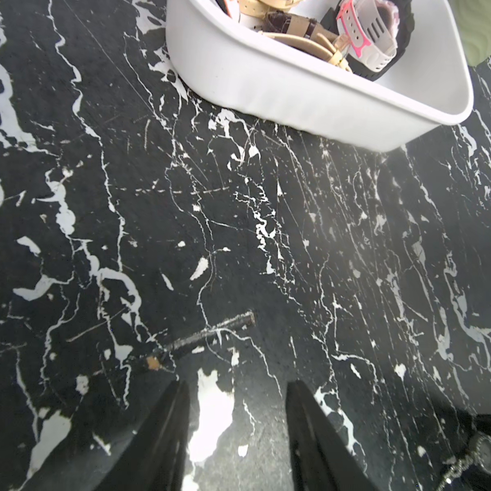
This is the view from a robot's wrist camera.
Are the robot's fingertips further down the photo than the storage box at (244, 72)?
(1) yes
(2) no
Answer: 1
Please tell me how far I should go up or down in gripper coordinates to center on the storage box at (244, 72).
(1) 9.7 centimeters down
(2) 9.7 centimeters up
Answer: 2
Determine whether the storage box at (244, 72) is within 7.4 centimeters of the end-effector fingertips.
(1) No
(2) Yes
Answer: 1
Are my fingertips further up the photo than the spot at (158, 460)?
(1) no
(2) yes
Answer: 2
